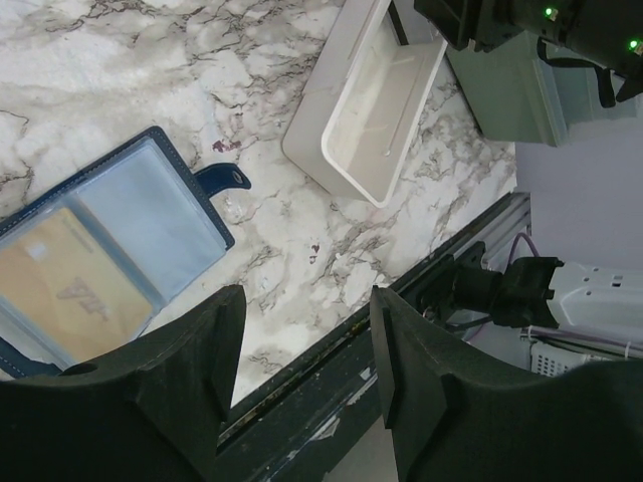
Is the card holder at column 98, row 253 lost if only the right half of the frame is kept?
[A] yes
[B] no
[A] yes

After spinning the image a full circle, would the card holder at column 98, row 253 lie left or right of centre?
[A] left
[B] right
[A] left

